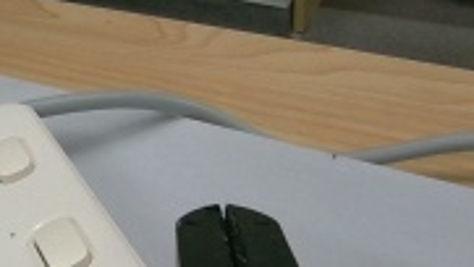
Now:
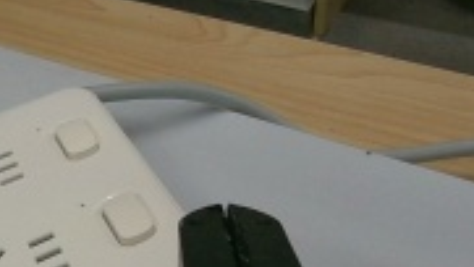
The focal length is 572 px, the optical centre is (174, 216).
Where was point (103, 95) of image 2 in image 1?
[45, 109]
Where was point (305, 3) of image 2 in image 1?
[283, 1]
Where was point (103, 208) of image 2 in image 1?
[35, 236]
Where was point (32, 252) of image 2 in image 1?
out of view
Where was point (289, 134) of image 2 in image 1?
[249, 140]
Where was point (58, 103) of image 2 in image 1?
out of view
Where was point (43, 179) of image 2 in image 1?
out of view
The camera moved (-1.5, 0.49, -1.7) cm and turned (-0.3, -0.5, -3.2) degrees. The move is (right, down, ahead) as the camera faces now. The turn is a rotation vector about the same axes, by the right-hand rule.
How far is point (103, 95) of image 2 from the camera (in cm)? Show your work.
In image 1: (45, 109)
Lens distortion: small
Without the rotation = (45, 109) rotated by (0.3, 0.5, 3.2) degrees = (56, 99)
Disparity in x = 56 − 103 = -47 px
Pixels from centre = 56 − 174 = -118 px
Depth = (focal length × move right − pixels from centre × move ahead) / disparity = (572 × (-1.5) − (-118) × (-1.7)) / (-47) = (-858 − 200.6) / (-47) = -1058.6 / (-47) = 22.5 cm
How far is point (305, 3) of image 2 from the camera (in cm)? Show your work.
In image 1: (283, 1)
Lens distortion: small
Without the rotation = (283, 1) rotated by (0.3, 0.5, 3.2) degrees = (300, 4)
Disparity in x = 300 − 305 = -5 px, too small to triangulate
Depth by eye ≈ 134.0 cm
